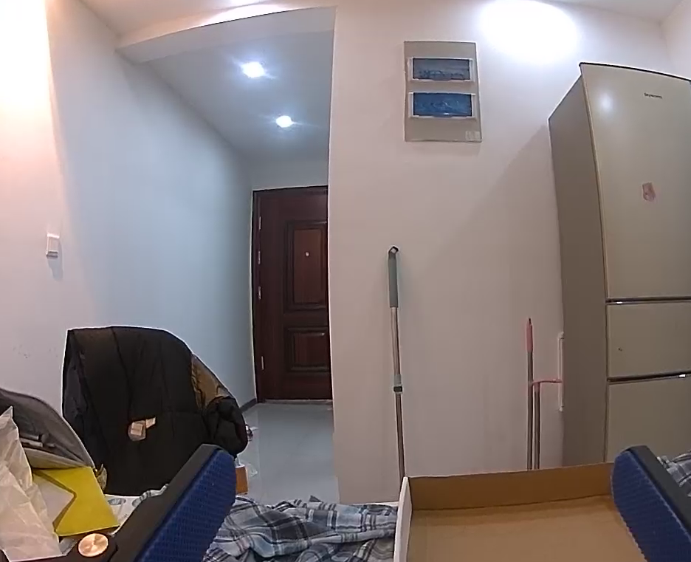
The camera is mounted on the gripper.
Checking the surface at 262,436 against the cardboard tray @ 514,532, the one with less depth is the cardboard tray @ 514,532.
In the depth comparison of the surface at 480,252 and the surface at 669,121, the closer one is the surface at 669,121.
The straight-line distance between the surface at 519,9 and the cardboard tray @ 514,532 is 2.2m.
